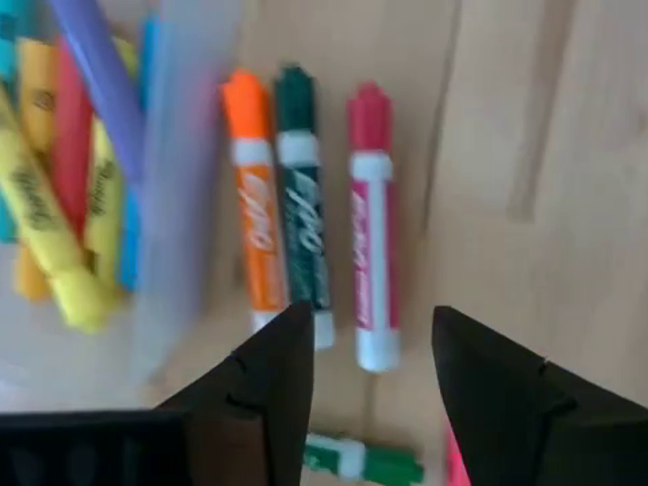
[request] Which way along the image's horizontal axis does the pink marker at column 369, row 107 need to go to meet the red marker at column 72, row 114? Select left or right.
A) left
B) right
[reply] A
[request] If we moved the purple marker at column 111, row 89 instead of the camera, which way sideways would it need to go to be horizontally centred in the photo?
A) left
B) right
[reply] B
[request] Is the pink marker at column 369, row 107 narrow enough to fit between fingers that open to 3cm?
A) Yes
B) No
[reply] A
